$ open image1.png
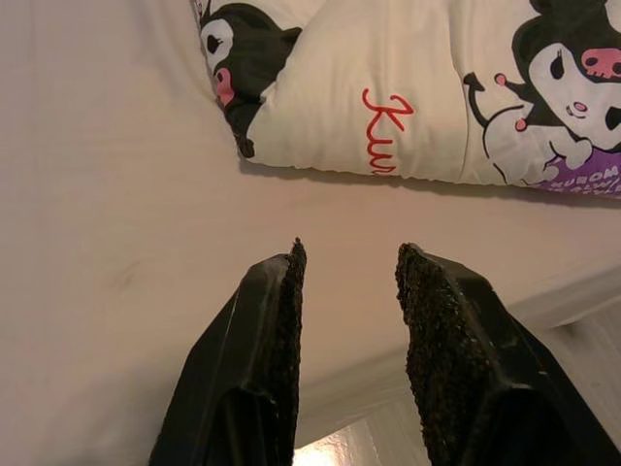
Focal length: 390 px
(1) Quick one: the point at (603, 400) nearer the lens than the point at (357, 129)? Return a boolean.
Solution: False
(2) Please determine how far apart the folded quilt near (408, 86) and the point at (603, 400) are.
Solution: Roughly 0.867 m in a straight line.
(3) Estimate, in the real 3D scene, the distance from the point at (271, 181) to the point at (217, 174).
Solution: approx 0.051 m
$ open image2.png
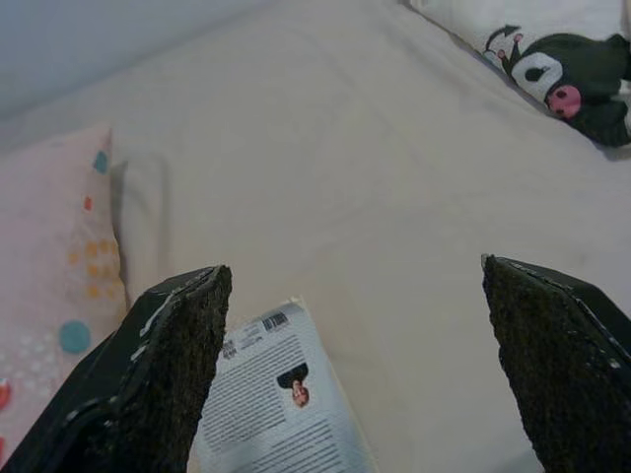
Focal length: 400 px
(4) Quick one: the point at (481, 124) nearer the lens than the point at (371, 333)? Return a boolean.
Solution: False
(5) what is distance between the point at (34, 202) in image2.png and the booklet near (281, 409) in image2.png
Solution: ~0.329 m
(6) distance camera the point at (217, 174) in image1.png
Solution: That's 0.371 m.
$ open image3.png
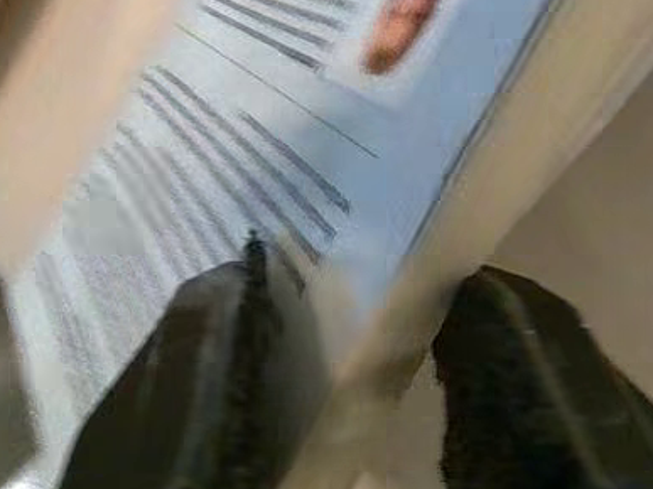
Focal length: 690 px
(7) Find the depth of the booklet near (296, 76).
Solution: 0.124 m from the camera.
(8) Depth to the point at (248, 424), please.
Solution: Its depth is about 0.069 m.
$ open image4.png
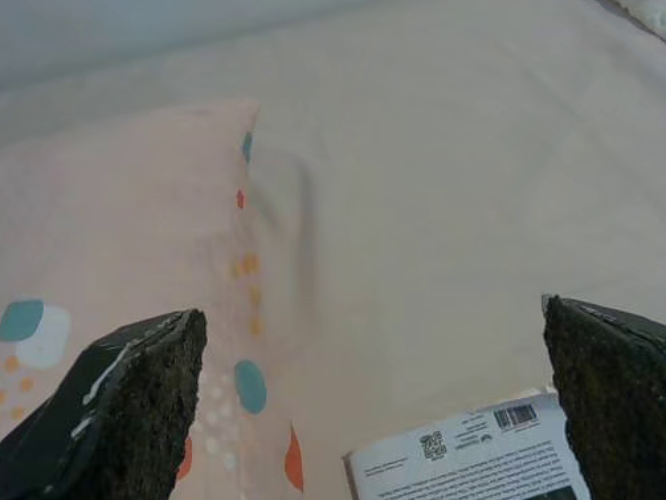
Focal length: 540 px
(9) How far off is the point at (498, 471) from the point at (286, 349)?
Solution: I'd say 0.178 m.
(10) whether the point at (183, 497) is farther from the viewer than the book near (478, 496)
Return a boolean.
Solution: False
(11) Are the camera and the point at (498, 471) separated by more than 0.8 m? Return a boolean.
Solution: False
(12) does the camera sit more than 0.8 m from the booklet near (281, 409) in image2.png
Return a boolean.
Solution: False
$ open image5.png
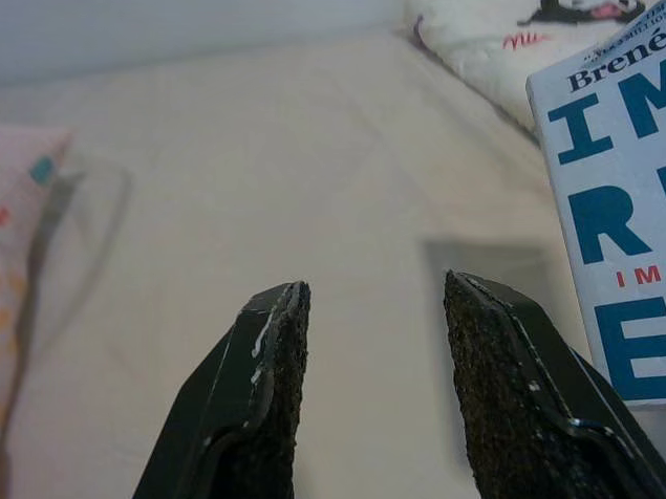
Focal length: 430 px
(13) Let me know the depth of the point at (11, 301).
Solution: I'd say 0.312 m.
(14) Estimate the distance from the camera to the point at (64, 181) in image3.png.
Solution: 0.189 m from the camera.
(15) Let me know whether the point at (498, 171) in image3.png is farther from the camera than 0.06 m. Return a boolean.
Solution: True
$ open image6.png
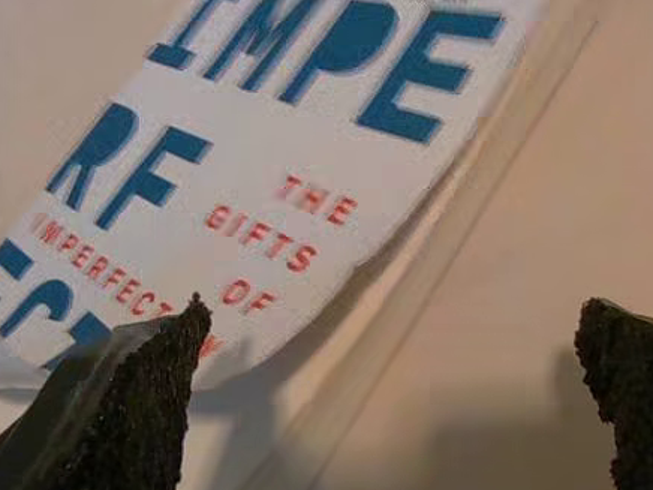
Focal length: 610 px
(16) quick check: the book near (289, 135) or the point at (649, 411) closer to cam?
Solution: The point at (649, 411).
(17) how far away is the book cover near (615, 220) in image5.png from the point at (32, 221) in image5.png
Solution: Around 0.425 m, point to point.
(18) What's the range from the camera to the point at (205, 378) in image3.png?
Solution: Approximately 0.069 m.
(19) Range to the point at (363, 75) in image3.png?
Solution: I'd say 0.105 m.
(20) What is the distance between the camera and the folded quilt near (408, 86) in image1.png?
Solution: Roughly 0.333 m.
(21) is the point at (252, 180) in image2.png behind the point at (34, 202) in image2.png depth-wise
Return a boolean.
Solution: True
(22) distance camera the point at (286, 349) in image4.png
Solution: About 0.426 m.
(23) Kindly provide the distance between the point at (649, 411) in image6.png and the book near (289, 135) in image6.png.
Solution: Around 0.125 m.
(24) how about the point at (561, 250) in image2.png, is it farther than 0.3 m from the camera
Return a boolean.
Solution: True
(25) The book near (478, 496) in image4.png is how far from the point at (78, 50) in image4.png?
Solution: That's roughly 0.848 m.
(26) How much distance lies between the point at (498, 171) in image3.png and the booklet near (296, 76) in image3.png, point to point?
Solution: Approximately 0.053 m.
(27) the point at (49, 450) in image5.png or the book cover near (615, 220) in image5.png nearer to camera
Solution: Should be the book cover near (615, 220) in image5.png.
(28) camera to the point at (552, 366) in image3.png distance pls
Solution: That's 0.071 m.
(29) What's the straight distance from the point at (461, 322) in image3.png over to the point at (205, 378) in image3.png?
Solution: 0.034 m or so.
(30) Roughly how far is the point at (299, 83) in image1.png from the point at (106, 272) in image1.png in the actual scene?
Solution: approx 0.223 m
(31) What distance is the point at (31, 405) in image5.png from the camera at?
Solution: Its depth is about 0.311 m.
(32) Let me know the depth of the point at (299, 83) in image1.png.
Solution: Close to 0.330 m.
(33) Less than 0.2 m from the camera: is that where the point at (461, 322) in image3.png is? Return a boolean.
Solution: True
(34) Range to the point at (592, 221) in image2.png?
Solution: Around 0.401 m.
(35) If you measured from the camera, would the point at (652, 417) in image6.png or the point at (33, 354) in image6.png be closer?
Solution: The closer one is the point at (652, 417) in image6.png.
